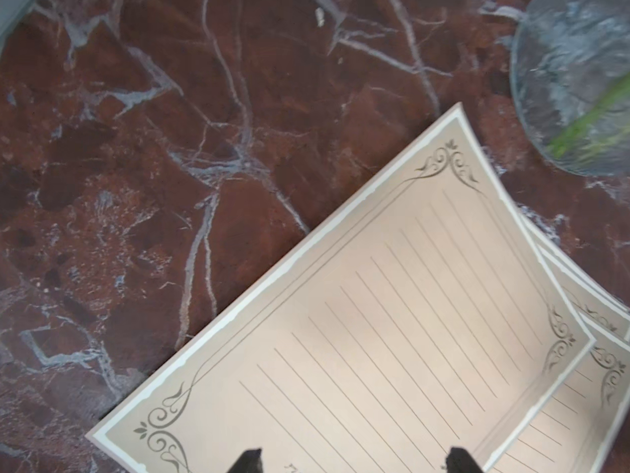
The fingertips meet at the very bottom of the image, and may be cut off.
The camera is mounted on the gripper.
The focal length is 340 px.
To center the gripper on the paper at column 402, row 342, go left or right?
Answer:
right
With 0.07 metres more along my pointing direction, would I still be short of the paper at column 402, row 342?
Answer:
Yes.
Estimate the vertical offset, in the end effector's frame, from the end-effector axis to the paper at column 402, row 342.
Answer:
Down: 0.039 metres.
